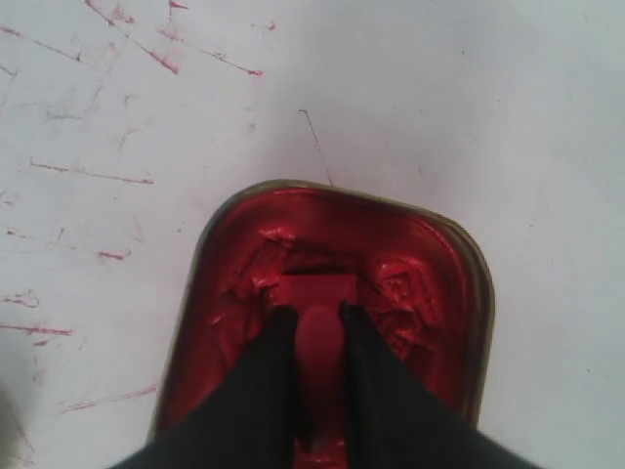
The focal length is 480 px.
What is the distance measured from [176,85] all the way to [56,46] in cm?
4.3

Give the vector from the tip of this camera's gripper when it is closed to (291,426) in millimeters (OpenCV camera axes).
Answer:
(-6, 12, -20)

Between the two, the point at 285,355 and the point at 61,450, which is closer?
the point at 285,355

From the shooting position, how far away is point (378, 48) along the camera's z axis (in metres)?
0.202

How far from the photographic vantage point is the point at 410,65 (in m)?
0.205

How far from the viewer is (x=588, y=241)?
8.60 inches

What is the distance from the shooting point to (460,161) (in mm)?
207

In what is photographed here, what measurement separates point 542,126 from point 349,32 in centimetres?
9.7

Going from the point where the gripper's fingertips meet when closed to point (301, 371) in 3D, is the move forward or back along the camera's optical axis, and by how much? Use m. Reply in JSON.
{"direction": "back", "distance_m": 0.024}

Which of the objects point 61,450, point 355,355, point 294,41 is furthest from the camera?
point 294,41

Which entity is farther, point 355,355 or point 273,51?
point 273,51

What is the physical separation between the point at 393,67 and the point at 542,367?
0.143 meters

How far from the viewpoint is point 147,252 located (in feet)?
0.573

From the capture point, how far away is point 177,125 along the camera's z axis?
0.180m

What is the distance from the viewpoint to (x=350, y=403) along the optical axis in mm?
96

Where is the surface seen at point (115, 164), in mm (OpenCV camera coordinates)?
(-70, -17, 174)

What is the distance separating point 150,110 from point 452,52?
0.421ft

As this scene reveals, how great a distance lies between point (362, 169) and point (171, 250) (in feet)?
0.267

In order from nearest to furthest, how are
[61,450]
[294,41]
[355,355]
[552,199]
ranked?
[355,355]
[61,450]
[294,41]
[552,199]

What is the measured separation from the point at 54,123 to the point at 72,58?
25 mm

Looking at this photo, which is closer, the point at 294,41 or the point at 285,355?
the point at 285,355

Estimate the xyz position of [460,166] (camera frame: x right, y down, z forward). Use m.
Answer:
(0.064, -0.020, 0.207)

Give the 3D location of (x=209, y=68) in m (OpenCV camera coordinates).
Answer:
(-0.039, -0.055, 0.185)

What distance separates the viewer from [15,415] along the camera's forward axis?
16.2 cm

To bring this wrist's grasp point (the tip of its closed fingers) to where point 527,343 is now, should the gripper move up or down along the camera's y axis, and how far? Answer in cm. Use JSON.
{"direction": "down", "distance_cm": 2.4}

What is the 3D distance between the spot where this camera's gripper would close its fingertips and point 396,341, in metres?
0.028

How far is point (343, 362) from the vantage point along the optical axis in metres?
0.098
